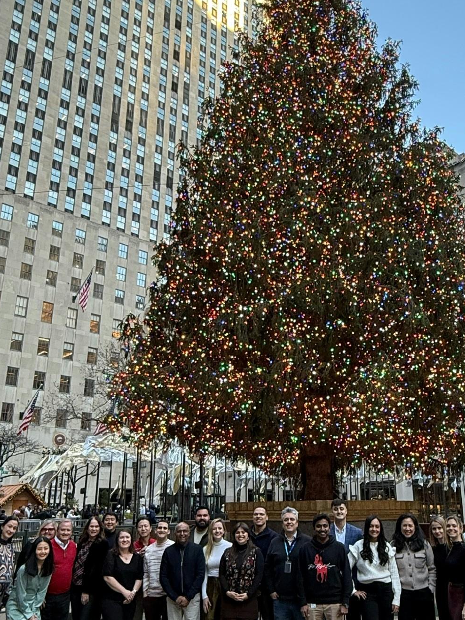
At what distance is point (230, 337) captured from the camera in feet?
49.1

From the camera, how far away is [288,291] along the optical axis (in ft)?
46.8

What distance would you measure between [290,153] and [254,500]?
40.8 ft

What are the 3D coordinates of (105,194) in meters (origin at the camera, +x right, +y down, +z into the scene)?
(-15.27, -13.92, 73.50)

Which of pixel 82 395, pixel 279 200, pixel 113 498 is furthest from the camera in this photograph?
pixel 82 395

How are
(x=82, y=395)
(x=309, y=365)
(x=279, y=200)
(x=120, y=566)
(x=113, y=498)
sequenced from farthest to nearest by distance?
(x=82, y=395)
(x=113, y=498)
(x=279, y=200)
(x=309, y=365)
(x=120, y=566)

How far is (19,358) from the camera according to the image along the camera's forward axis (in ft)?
195

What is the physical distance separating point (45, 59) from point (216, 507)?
6489 cm

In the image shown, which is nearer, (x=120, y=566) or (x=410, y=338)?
(x=120, y=566)

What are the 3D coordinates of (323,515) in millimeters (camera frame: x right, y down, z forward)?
(1069, 2404, 6899)

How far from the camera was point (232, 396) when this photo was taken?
45.3 feet

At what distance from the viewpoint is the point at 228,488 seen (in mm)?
52884

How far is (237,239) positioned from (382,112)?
21.8ft

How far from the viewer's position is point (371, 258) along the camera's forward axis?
1441 cm

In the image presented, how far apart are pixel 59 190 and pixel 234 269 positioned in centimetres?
5823

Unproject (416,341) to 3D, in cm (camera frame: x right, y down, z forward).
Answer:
(457, 78, 1453)

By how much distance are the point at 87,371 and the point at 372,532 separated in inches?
2324

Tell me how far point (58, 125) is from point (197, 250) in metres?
61.0

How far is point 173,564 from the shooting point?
7237 mm

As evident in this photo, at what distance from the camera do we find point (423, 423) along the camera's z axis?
14.5 m

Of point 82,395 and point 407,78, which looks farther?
point 82,395

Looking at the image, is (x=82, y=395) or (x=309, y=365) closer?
(x=309, y=365)

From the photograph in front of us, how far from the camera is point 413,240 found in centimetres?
1527
